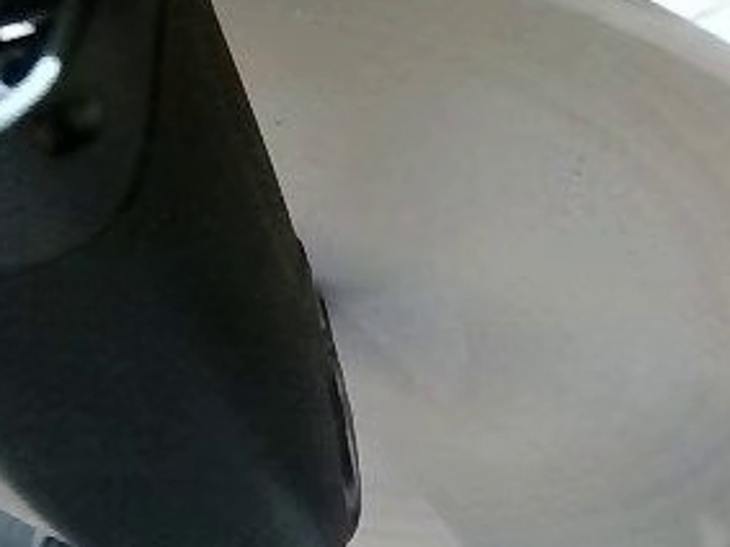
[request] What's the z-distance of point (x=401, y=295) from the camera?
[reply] Around 149 millimeters.
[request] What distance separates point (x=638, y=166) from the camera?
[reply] Around 106 millimeters.
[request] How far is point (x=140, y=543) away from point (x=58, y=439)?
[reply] Around 16 millimeters.
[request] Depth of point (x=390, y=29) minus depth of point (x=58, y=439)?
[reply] Around 20 millimeters.
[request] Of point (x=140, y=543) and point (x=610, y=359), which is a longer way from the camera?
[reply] Point (x=610, y=359).
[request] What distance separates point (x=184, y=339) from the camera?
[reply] Around 61 millimeters.
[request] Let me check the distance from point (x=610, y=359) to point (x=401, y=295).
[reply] Around 43 millimeters.
